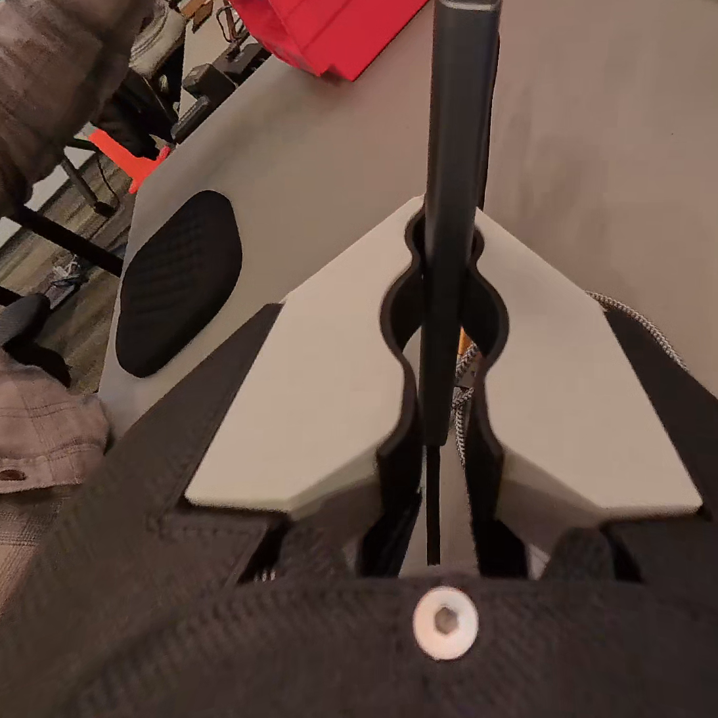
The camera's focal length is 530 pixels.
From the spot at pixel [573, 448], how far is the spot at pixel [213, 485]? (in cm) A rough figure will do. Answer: 5
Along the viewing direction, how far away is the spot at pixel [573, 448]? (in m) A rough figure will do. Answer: 0.07
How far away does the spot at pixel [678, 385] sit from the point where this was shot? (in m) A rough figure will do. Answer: 0.08
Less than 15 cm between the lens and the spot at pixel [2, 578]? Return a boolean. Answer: False
